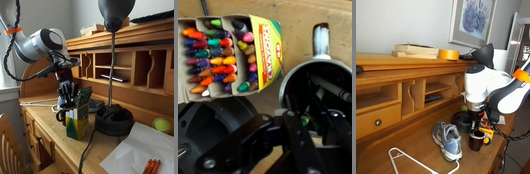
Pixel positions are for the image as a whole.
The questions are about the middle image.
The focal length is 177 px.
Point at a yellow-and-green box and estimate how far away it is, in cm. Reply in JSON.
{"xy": [267, 52], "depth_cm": 19.5}
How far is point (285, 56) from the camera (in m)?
0.248
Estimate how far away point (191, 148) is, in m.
0.233
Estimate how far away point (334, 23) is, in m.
0.216
